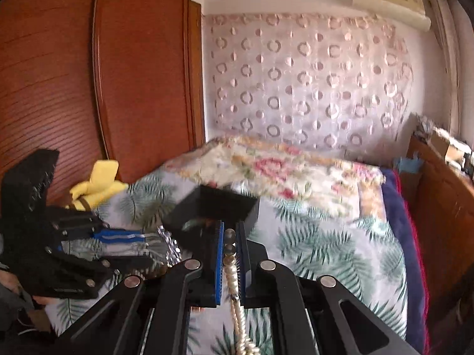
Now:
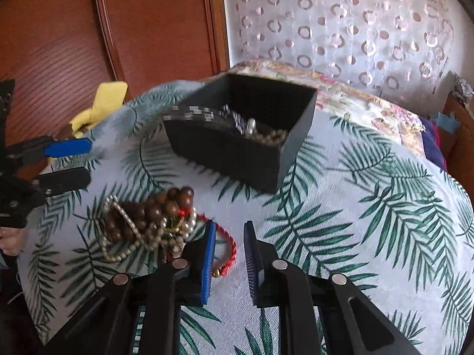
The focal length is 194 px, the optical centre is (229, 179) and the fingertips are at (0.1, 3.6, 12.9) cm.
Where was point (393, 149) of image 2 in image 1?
[321, 225]
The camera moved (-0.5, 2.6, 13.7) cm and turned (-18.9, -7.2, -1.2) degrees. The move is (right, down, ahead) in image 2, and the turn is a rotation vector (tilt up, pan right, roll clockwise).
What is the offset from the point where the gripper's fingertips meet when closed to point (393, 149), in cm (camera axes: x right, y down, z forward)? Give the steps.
In image 1: (321, 225)
Lens distortion: too large to triangulate
Estimated depth ≈ 19.7 cm
Right of the camera ≈ 23.0 cm
Down from the camera ≈ -4.3 cm
From the fingertips = (right, down, depth) - fingertips = (23.0, -4.3, 19.7) - (0.1, 3.6, 12.9) = (22.9, -7.9, 6.8) cm
Between the fingers? no
